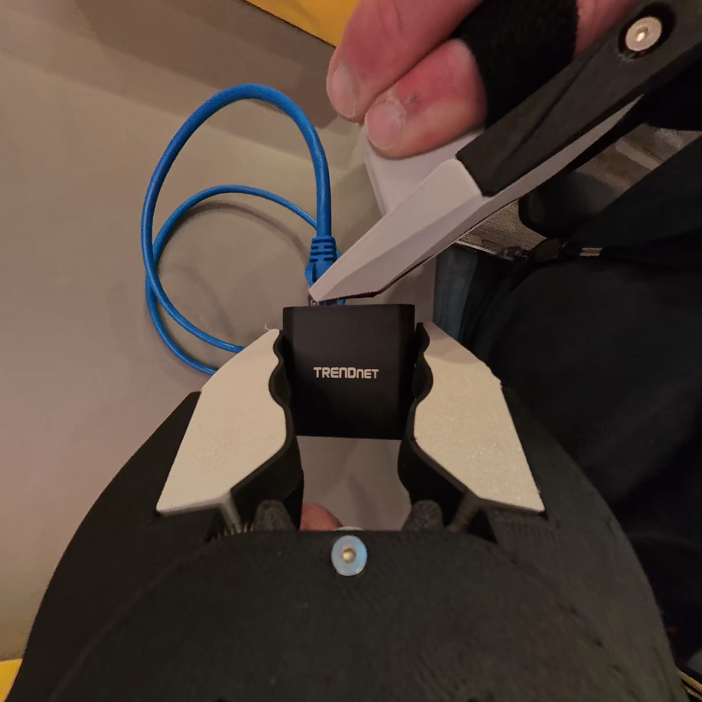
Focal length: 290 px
> Which one's nearer, the small black switch at (347, 376) or point (97, 484)?
small black switch at (347, 376)
> Which one's nearer, the blue plug boot at (321, 258) or point (91, 403)?
blue plug boot at (321, 258)
> Which one's nearer, point (232, 553) or point (212, 167)?
point (232, 553)
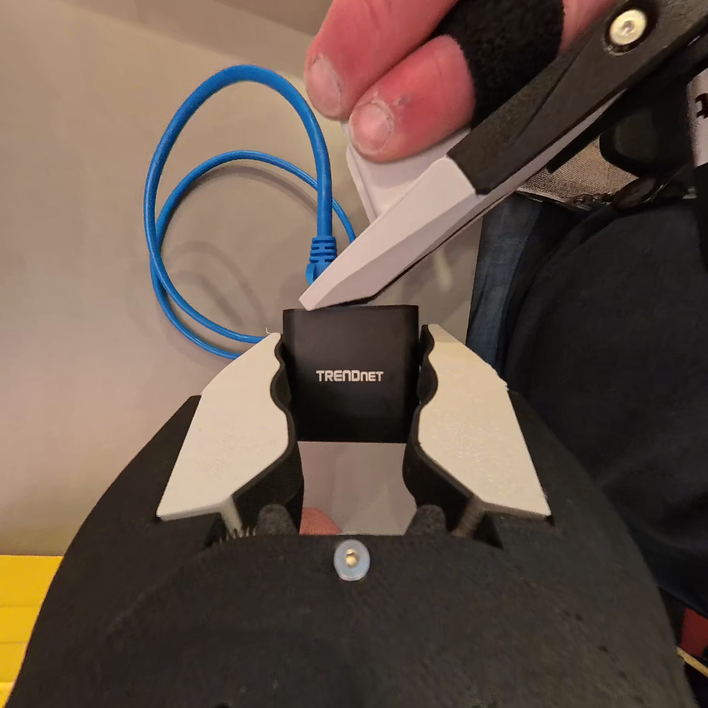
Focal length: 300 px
> Which one's nearer, point (521, 390) or point (630, 97)?
point (630, 97)
> Which one's nearer, point (659, 291) or point (397, 388)?
point (397, 388)
> Which one's nearer, the small black switch at (350, 383) or point (394, 298)?
small black switch at (350, 383)
